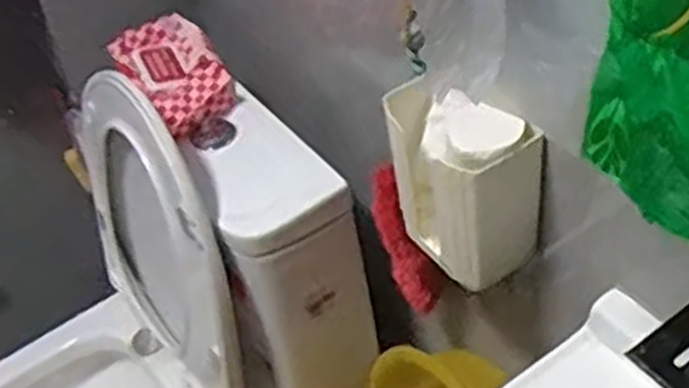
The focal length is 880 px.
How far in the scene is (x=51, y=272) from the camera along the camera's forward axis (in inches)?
65.16

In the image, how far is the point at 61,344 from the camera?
133.6cm

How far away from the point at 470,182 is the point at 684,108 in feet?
1.16

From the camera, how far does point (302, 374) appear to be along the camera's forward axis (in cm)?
114.4

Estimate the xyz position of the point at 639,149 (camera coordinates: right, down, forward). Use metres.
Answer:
(0.141, -0.021, 0.403)

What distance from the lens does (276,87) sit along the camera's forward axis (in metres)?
1.25

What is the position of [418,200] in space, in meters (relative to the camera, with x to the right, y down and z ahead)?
(0.073, 0.006, 0.844)

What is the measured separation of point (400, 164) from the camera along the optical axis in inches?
33.43

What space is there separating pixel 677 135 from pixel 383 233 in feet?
1.88

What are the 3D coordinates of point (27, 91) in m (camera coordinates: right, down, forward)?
(-0.483, -0.160, 1.441)

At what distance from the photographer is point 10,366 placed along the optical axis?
1.32 metres

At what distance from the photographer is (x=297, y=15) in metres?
1.20

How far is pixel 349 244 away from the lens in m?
1.06

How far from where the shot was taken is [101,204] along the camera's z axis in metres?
1.27

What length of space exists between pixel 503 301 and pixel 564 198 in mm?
275

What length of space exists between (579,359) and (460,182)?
0.18 meters
